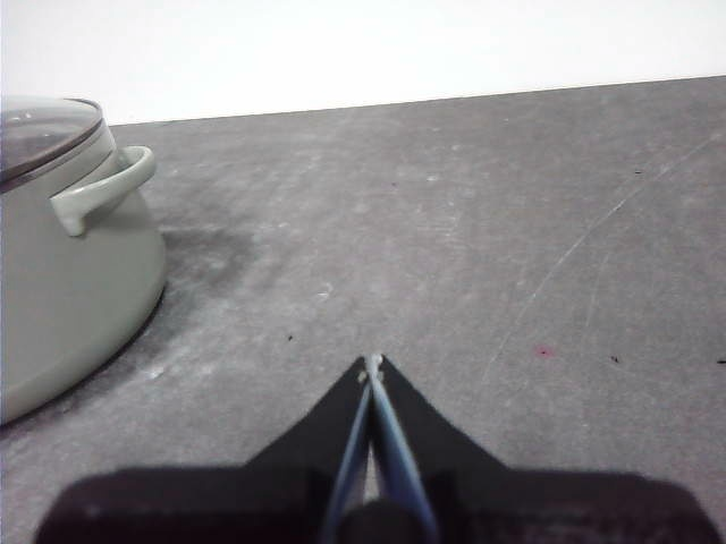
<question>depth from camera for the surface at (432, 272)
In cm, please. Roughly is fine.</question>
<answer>approximately 38 centimetres</answer>
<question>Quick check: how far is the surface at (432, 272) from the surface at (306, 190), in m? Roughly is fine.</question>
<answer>approximately 0.21 metres</answer>
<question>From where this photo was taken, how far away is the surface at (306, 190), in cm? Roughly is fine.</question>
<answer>approximately 54 centimetres</answer>
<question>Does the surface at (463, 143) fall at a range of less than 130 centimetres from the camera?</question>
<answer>yes</answer>
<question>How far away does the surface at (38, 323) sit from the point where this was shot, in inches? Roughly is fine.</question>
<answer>approximately 11 inches</answer>
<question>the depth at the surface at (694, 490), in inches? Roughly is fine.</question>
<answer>approximately 9 inches</answer>
